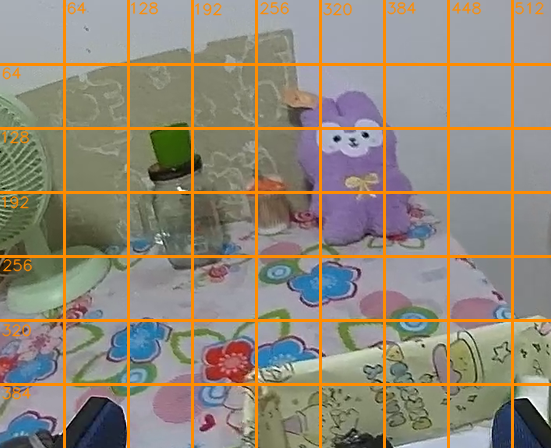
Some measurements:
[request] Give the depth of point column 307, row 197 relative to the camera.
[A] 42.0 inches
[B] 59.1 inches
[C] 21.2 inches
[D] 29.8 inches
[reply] D
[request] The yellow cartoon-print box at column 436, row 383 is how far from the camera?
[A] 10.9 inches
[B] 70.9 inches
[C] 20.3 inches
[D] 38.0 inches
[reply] A
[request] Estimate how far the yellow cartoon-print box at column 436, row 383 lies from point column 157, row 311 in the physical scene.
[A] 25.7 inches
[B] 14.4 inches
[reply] B
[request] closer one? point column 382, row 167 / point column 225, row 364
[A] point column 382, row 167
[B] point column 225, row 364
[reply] B
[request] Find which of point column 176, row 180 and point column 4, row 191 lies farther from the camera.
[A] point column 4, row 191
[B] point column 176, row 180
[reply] B
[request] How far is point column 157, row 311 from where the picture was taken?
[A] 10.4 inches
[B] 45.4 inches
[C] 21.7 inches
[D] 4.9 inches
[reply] C
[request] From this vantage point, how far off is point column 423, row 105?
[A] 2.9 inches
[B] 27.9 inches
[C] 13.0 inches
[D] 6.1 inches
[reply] B
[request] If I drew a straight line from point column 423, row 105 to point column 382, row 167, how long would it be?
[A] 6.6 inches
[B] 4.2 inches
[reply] A
